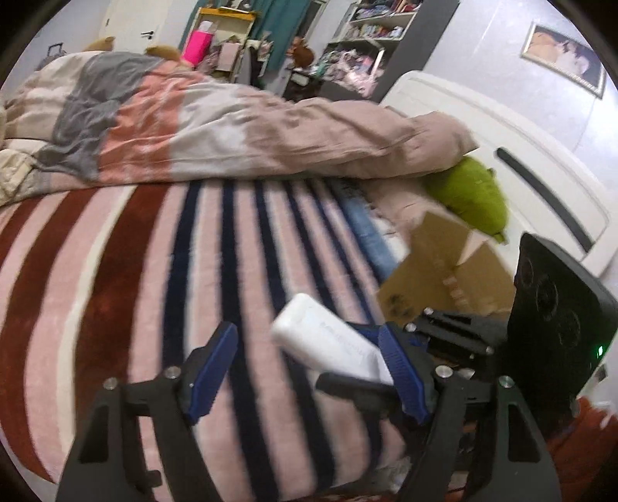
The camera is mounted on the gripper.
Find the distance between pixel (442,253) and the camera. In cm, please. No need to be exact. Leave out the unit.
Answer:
35
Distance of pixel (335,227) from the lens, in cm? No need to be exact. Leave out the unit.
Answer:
50
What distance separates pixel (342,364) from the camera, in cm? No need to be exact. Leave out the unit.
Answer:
13
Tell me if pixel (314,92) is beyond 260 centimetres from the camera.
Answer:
No
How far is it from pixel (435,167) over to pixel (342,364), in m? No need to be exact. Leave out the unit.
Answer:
0.68
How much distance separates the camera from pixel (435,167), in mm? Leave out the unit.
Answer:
595
